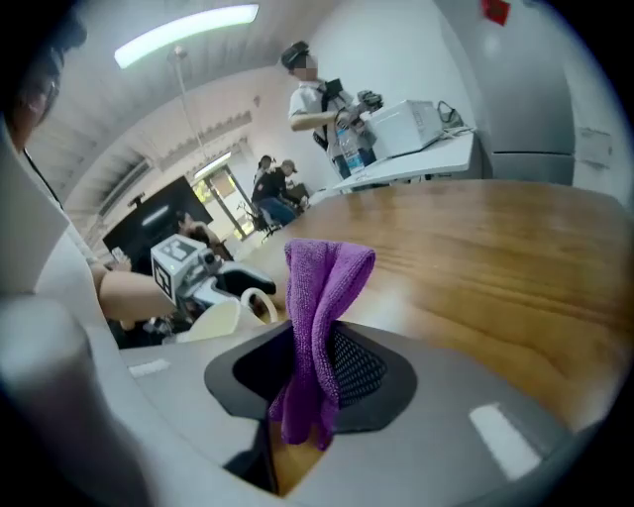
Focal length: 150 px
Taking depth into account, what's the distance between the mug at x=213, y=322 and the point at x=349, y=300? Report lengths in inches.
Going straight from the mug at x=213, y=322 to the point at x=349, y=300 covers 5.2 in.
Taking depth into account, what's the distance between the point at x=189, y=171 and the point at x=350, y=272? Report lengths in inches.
Going straight from the point at x=189, y=171 to the point at x=350, y=272 covers 225.3 in.
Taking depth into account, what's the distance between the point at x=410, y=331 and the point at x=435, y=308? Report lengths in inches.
Going straight from the point at x=410, y=331 to the point at x=435, y=308 covers 1.4 in.
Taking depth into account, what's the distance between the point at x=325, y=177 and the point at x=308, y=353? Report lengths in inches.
Going straight from the point at x=325, y=177 to the point at x=308, y=353 covers 111.4 in.
